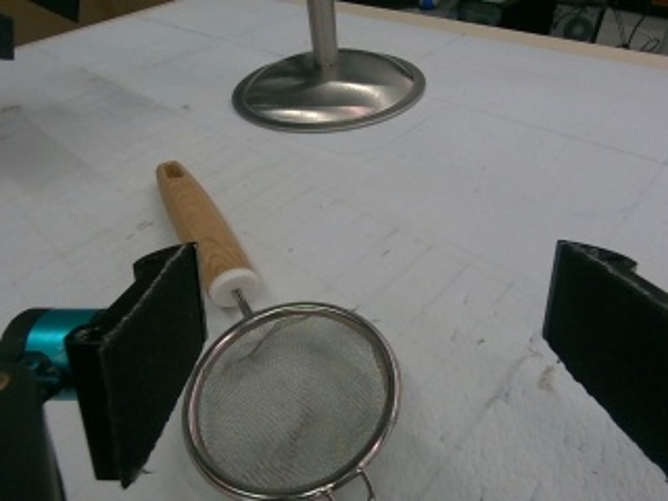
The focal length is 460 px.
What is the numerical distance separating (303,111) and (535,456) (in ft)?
0.819

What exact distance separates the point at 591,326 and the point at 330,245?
0.137 meters

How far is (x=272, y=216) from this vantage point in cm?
23.4

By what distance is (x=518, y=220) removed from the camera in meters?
0.215

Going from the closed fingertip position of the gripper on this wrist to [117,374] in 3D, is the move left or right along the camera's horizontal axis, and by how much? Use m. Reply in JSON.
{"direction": "left", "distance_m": 0.039}

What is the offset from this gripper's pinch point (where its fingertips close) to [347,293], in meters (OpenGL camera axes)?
(-0.002, -0.011, -0.077)

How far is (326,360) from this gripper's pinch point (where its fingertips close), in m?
0.063

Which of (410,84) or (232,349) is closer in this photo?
(232,349)

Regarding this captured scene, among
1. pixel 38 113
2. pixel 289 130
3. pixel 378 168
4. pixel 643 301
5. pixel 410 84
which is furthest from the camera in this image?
pixel 38 113

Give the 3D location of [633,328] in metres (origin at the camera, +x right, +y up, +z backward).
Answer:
(0.050, -0.013, -0.076)

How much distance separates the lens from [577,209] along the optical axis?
218 mm

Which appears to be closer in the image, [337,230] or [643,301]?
[643,301]

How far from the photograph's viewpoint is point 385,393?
153 mm

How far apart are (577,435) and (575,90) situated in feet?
0.846

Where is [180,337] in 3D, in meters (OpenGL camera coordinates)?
(-0.029, -0.017, -0.086)

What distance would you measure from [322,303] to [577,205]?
138 millimetres

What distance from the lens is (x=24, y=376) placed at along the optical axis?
58mm

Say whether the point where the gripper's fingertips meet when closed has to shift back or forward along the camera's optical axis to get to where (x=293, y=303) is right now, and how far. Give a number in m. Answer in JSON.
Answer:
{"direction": "forward", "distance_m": 0.059}

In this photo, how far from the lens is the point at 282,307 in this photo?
170mm

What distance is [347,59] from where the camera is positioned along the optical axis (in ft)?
1.219

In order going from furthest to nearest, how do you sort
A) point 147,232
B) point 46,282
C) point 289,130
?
point 289,130 → point 147,232 → point 46,282

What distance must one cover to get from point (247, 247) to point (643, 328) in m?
0.170

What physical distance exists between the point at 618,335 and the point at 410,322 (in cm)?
9.9

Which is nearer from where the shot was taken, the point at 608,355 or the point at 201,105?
the point at 608,355

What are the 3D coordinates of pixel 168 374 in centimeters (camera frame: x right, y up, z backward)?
(-3.0, -2.2, -8.1)

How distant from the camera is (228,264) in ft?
0.588

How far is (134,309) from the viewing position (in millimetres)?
72
